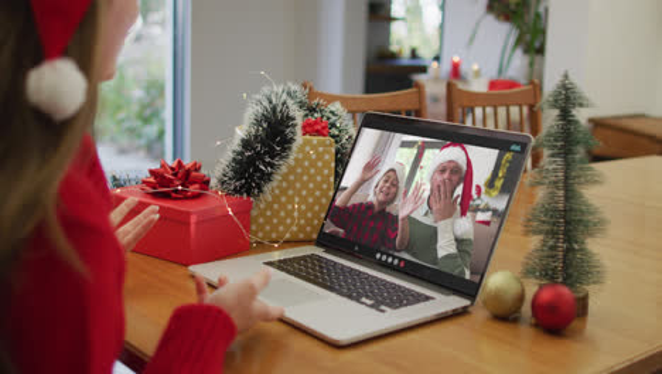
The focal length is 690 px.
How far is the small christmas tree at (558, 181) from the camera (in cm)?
86.4
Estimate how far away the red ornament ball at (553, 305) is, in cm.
81.0
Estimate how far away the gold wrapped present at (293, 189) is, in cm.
117.5
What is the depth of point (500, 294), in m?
0.849
